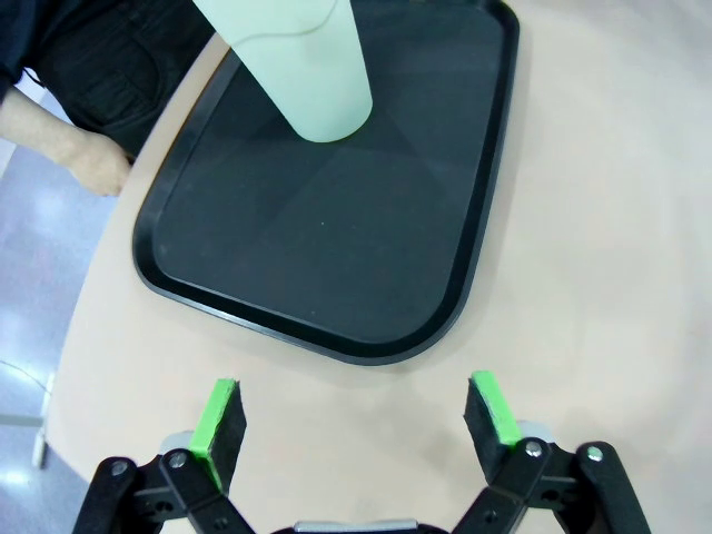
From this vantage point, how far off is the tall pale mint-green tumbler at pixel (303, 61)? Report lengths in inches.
That's 8.2 in.
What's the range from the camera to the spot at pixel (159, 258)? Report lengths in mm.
The camera is 297 mm from the spot at pixel (159, 258).
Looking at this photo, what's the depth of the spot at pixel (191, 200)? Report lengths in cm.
Close to 30.6 cm.
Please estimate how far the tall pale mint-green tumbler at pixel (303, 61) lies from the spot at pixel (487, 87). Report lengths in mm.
roughly 148 mm
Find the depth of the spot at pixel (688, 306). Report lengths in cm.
19.6 cm or so.
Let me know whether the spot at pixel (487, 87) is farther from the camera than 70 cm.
No.
